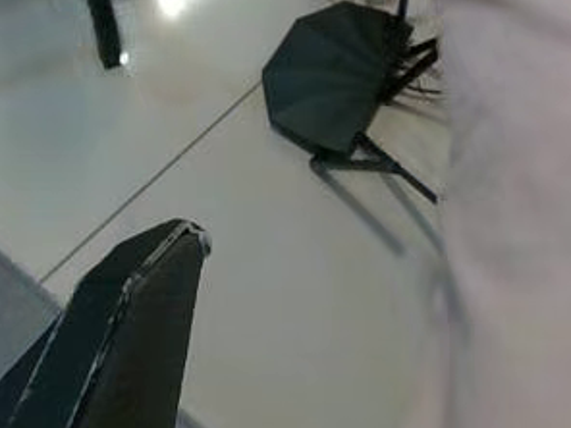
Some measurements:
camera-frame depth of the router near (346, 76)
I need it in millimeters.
Its depth is about 916 mm.
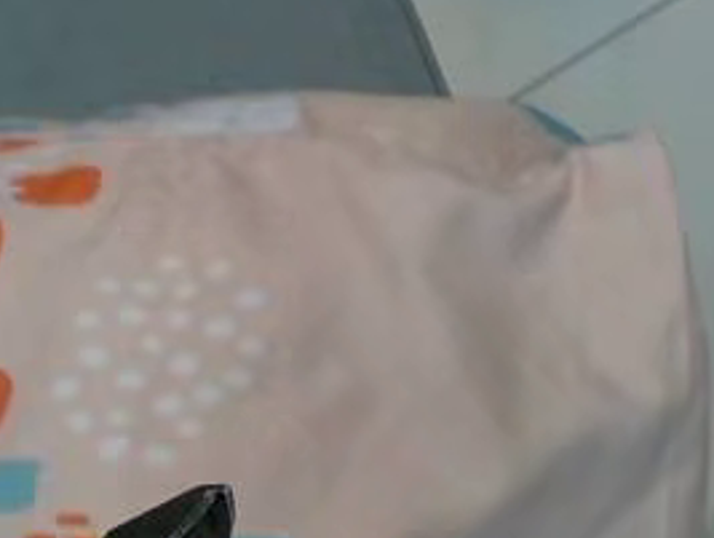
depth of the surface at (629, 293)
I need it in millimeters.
Its depth is about 266 mm.
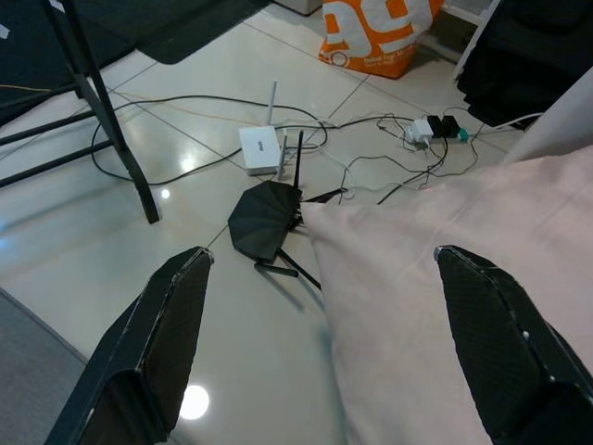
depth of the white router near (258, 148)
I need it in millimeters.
Its depth is about 1011 mm.
